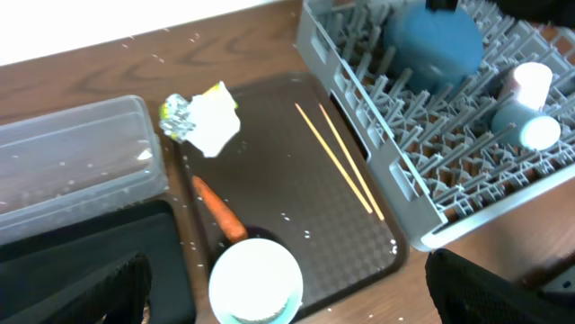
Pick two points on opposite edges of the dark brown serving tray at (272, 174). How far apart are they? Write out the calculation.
Real span ≈ 40.4 cm
Opposite edges: (232, 90), (342, 298)
Apparent span = √((342 − 232)² + (298 − 90)²) = 235 px
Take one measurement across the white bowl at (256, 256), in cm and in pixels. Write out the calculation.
Real span ≈ 12.0 cm
Opposite edges: (209, 281), (302, 281)
Apparent span = 302 − 209 = 93 px
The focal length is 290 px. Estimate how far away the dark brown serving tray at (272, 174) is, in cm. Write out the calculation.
Distance = focal length × real span / apparent span = 290 × 40.4 / 235 = 49.9 cm
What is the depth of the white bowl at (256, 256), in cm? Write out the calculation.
Distance = focal length × real span / apparent span = 290 × 12.0 / 93 = 37.4 cm
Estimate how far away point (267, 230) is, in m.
0.451
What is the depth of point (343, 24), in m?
0.589
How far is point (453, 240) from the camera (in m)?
0.474
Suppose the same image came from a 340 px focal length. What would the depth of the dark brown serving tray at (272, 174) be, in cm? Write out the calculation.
Distance = focal length × real span / apparent span = 340 × 40.4 / 235 = 58.5 cm
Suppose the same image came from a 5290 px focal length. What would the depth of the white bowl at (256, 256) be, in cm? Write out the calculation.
Distance = focal length × real span / apparent span = 5290 × 12.0 / 93 = 682.6 cm
